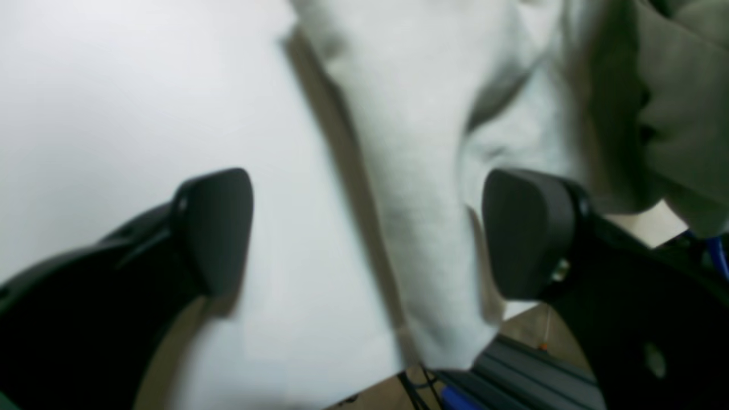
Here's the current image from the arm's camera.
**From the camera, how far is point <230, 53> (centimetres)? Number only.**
11.0

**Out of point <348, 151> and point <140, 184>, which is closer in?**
point <140, 184>

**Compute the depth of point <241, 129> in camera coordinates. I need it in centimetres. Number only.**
11.1

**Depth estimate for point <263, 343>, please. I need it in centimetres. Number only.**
11.4

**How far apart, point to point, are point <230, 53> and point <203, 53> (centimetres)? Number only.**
0.9

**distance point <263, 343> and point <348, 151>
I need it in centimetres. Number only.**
8.1

